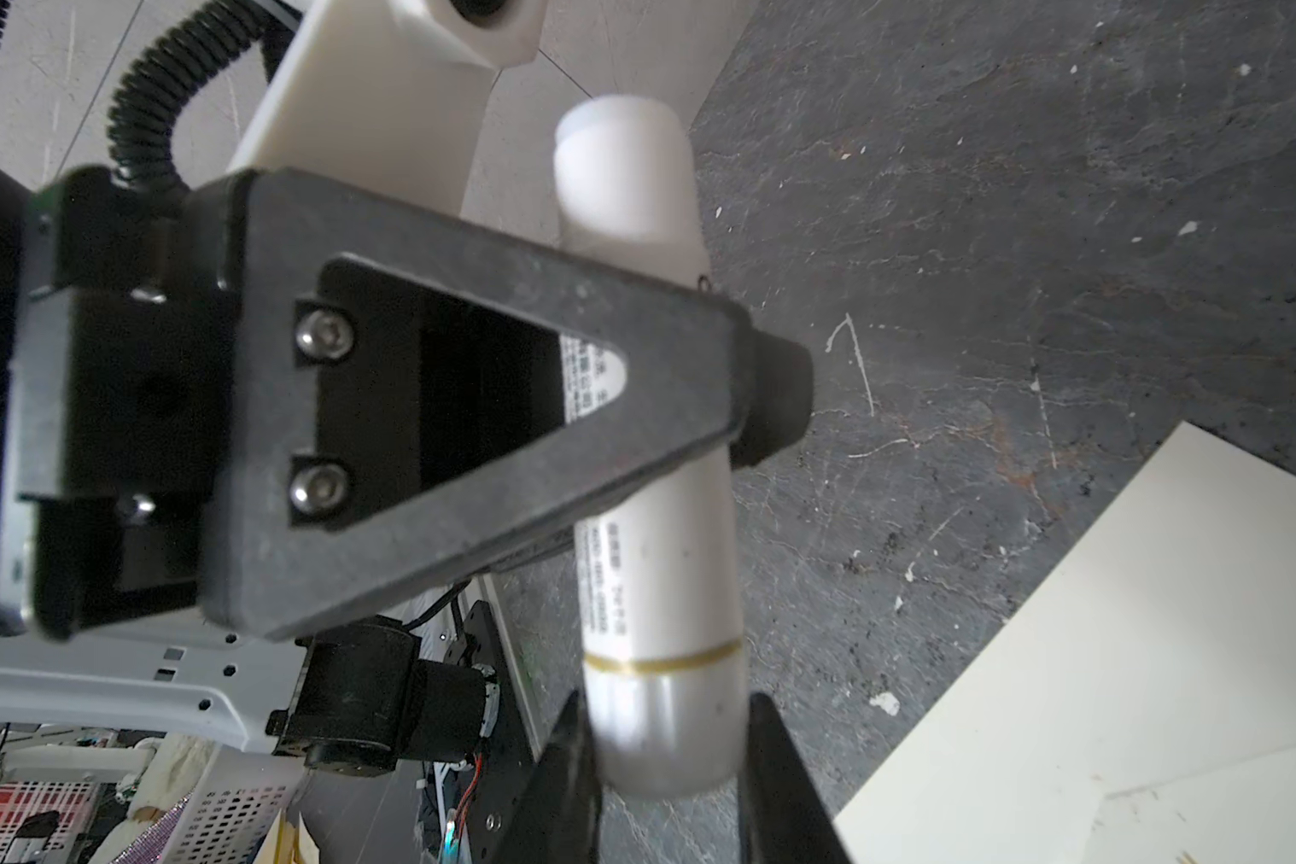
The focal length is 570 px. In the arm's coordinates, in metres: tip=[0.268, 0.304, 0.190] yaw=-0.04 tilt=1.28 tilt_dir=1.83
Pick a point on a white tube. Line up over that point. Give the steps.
White tube: pixel (645, 170)
Going straight down, the gripper lands at: (1041, 803)
Gap right in the image ≈ 0.039 m, ignoring height (the point only appears left of the landing spot because of the viewpoint)
Gap up in the image ≈ 0.058 m
Image right, in the arm's axes = (cos(yaw), sin(yaw)) = (cos(-0.04), sin(-0.04)) = (0.999, -0.040)
Image up, in the arm's axes = (-sin(yaw), cos(yaw)) = (0.040, 0.999)
Move = gap right × image right + gap up × image up = 0.039 × (0.999, -0.040) + 0.058 × (0.040, 0.999) = (0.041, 0.056) m
Target = tip + move = (0.268, 0.304) + (0.041, 0.056) = (0.309, 0.360) m
Distance to move = √(0.041² + 0.056²) = 0.069 m
Lined up to begin with (within 0.02 m)? 0.069 ≥ 0.02, so no
